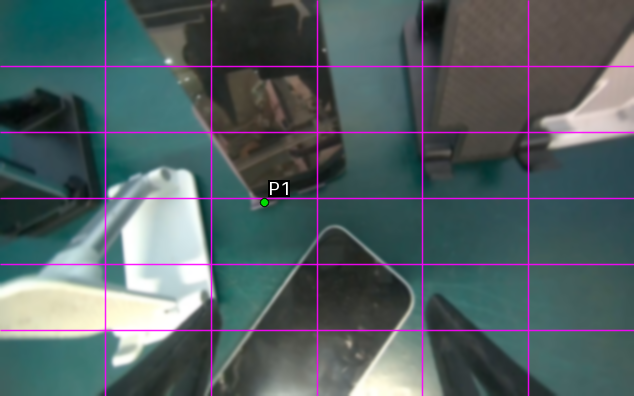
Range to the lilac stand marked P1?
17.0 centimeters

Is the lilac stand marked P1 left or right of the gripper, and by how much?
4.0 centimeters to the left

